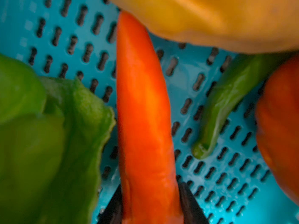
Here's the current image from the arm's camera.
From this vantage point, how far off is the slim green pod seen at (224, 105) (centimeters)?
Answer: 7.2
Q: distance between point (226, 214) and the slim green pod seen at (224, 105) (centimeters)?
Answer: 8.2
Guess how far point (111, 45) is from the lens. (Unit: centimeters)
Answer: 7.9
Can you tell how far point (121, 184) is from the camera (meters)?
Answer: 0.073
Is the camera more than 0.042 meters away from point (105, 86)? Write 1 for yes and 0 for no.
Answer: 1
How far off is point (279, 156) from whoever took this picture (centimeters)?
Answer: 6.2
